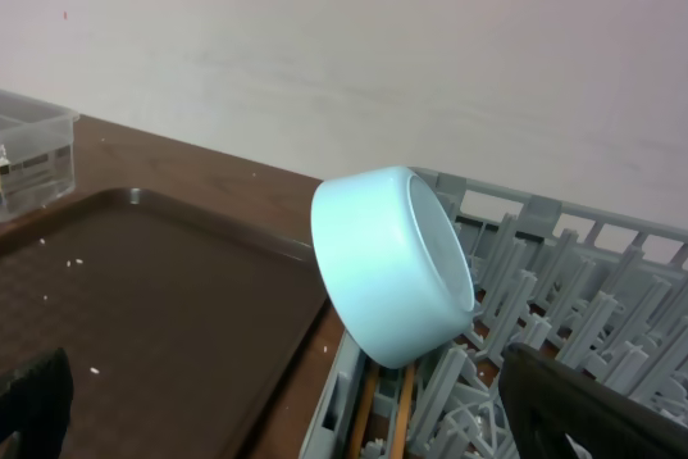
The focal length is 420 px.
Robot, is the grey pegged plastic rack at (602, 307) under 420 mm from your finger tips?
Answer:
yes
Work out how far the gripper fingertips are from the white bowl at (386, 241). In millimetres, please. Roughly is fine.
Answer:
120
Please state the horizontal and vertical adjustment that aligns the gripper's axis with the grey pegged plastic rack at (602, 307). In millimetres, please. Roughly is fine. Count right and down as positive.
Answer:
220, 100
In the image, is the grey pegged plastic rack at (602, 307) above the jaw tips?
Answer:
yes
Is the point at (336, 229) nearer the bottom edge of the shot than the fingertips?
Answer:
no
